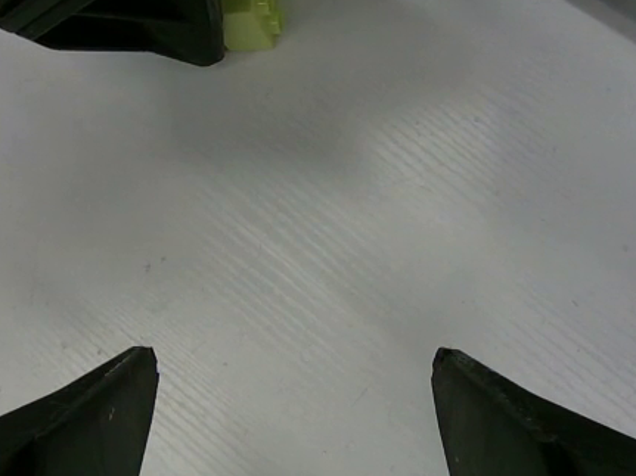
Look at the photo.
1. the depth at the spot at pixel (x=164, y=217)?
24.4 cm
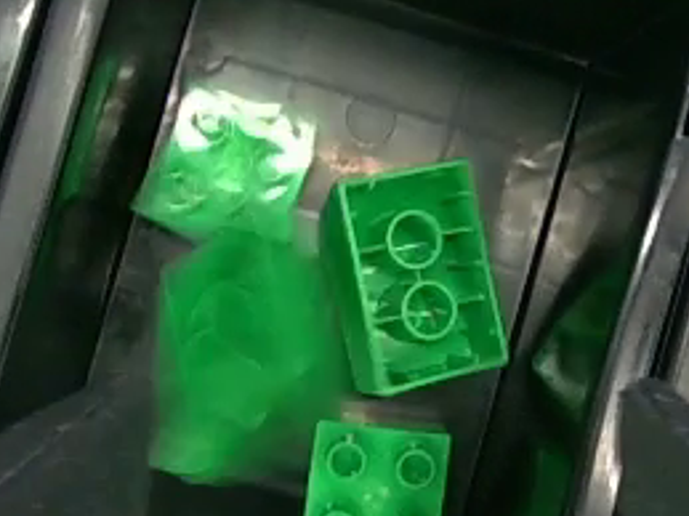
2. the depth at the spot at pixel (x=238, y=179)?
23.5 cm
